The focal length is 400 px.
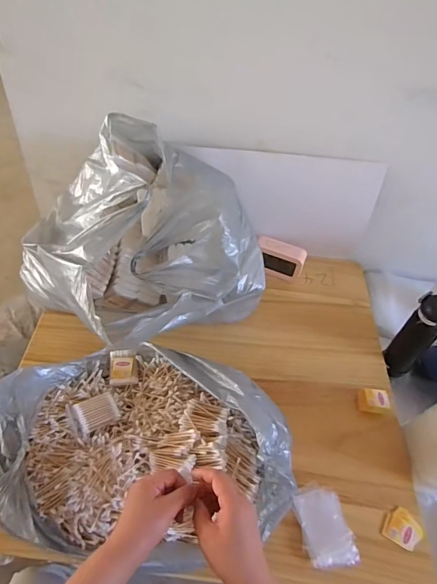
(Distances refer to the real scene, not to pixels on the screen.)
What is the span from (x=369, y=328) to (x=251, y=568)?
2.222 ft

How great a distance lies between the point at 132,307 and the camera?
848 millimetres

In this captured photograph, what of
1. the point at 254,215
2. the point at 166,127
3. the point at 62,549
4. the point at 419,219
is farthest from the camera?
the point at 419,219

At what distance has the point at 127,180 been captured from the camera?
762 millimetres

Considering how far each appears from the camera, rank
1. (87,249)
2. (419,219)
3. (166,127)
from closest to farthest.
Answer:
(87,249), (166,127), (419,219)

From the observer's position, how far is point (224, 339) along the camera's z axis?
0.897 metres

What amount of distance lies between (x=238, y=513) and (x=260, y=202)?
75.4cm

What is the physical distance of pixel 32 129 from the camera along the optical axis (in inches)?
35.50

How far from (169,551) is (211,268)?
49.0 centimetres

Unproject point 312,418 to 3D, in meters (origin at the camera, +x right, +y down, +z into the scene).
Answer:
(0.186, 0.252, 0.789)

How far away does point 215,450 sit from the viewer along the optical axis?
62.8 cm

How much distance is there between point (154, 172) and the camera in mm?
886

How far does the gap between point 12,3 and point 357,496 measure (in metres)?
1.100

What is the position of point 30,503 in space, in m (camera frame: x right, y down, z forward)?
(-0.286, 0.321, 0.558)

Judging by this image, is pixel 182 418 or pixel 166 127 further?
pixel 166 127

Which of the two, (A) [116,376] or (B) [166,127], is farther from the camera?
(B) [166,127]

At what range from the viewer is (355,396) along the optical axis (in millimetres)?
810

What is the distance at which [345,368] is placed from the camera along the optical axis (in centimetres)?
86.8

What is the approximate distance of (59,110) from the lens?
89.5 centimetres

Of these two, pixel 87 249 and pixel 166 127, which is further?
pixel 166 127

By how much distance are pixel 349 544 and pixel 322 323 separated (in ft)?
1.581

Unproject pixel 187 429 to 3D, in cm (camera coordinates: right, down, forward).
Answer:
(-5.2, 23.0, 64.2)

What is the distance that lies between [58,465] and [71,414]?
0.292 feet
